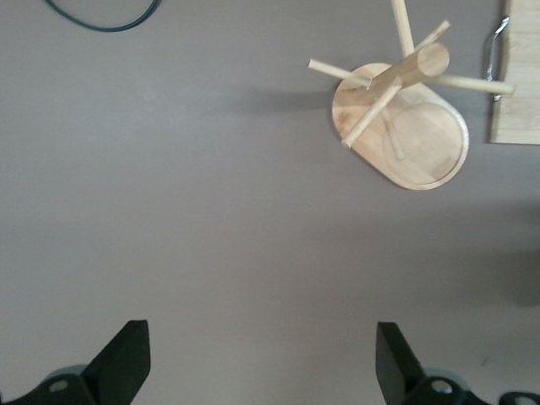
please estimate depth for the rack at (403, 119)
55.3 cm
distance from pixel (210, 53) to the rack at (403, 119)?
29.6 cm
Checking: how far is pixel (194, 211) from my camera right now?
59.6 cm
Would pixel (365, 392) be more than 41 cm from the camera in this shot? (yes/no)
Yes
